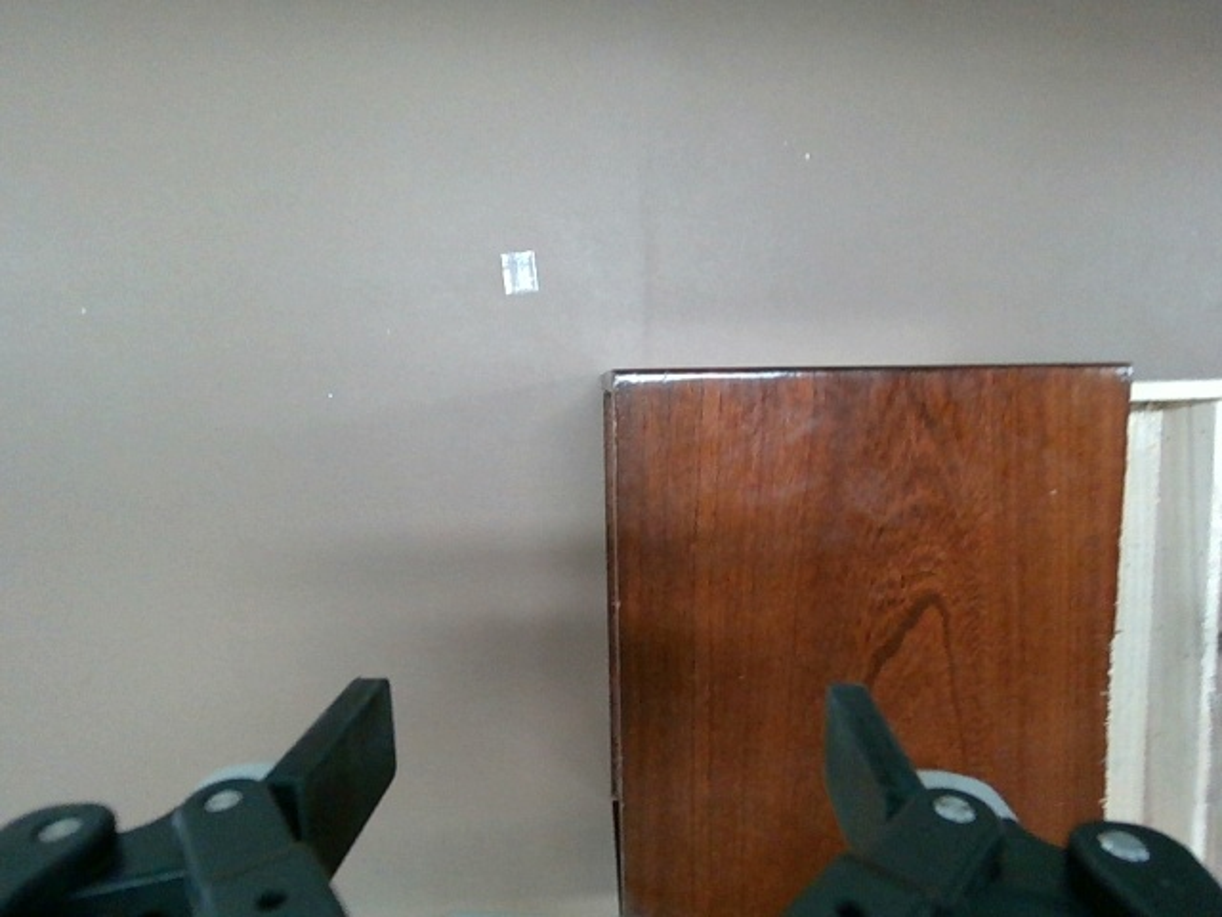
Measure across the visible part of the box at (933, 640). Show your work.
Physical size ≈ 25.7 cm
Edges: (610, 644), (1113, 638)
Size in pixels = √((1113 - 610)² + (644 - 638)²) = 503 px
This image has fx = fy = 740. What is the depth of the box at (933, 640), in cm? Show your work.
Depth = focal length · physical size / size in pixels = 740 · 25.7 / 503 = 37.8 cm
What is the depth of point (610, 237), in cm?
54.4
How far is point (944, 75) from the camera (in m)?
0.54
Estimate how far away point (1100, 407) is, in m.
0.36
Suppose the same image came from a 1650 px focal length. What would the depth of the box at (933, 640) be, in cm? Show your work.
Depth = focal length · physical size / size in pixels = 1650 · 25.7 / 503 = 84.3 cm
